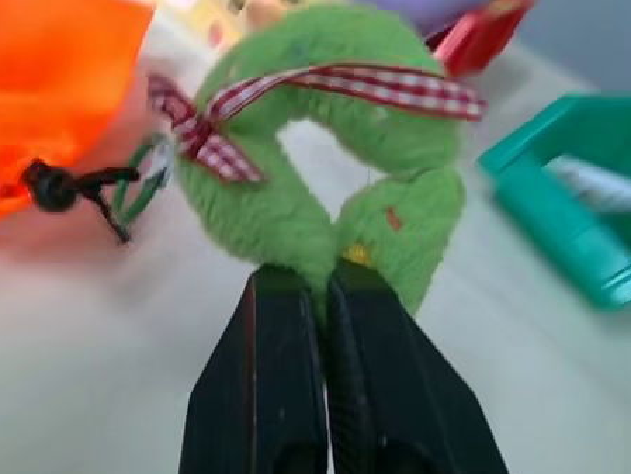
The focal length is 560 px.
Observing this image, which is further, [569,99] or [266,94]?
[569,99]

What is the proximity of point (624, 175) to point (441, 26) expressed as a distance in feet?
0.598

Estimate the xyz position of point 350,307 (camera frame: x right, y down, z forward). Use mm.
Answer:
(5, 10, 81)

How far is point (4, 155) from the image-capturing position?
0.697ft

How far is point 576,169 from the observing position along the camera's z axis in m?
0.353

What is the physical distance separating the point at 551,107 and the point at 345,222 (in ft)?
1.003

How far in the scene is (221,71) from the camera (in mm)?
102

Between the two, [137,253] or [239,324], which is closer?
[239,324]

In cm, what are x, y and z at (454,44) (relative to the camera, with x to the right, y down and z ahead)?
(9.8, -13.6, 40.2)

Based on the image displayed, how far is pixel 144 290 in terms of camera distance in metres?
0.240

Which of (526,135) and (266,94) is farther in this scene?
(526,135)

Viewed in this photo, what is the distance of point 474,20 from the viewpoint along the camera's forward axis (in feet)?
1.328

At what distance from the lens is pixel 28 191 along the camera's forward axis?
20.6cm

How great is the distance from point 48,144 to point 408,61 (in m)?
0.183

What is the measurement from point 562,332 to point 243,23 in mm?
283

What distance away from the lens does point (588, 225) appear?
0.332 m

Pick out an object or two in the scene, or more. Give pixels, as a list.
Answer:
- fuzzy green ring-shaped tag (340,172)

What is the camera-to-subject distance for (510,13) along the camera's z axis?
0.451 metres
